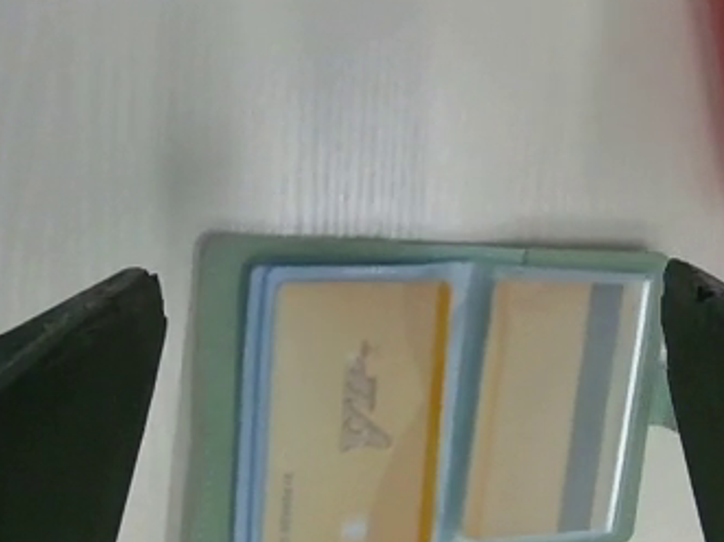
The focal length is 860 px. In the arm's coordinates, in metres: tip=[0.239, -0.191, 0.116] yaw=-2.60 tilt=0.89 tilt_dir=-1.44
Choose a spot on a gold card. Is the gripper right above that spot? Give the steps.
Gold card: pixel (355, 342)
Going straight down, the gripper lands at: (257, 222)
Offset right in the image ≈ 0.026 m
Offset up in the image ≈ -0.035 m
Image right, in the arm's axes = (cos(yaw), sin(yaw)) = (cos(-2.60), sin(-2.60)) = (-0.857, -0.516)
Image up, in the arm's axes = (-sin(yaw), cos(yaw)) = (0.516, -0.857)
Move = offset right × image right + offset up × image up = 0.026 × (-0.857, -0.516) + (-0.035) × (0.516, -0.857) = (-0.040, 0.017) m
Target = tip + move = (0.239, -0.191) + (-0.040, 0.017) = (0.199, -0.174) m
Distance to move = √((-0.040)² + 0.017²) = 0.043 m
Lined up (within 0.02 m)? 0.043 ≥ 0.02, so no
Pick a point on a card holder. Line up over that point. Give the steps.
Card holder: pixel (414, 401)
Going straight down, the gripper lands at: (257, 222)
Offset right in the image ≈ 0.045 m
Offset up in the image ≈ -0.056 m
Image right, in the arm's axes = (cos(yaw), sin(yaw)) = (cos(-2.60), sin(-2.60)) = (-0.857, -0.516)
Image up, in the arm's axes = (-sin(yaw), cos(yaw)) = (0.516, -0.857)
Move = offset right × image right + offset up × image up = 0.045 × (-0.857, -0.516) + (-0.056) × (0.516, -0.857) = (-0.067, 0.025) m
Target = tip + move = (0.239, -0.191) + (-0.067, 0.025) = (0.172, -0.166) m
Distance to move = √((-0.067)² + 0.025²) = 0.072 m
Lined up already (within 0.02 m)? 0.072 ≥ 0.02, so no
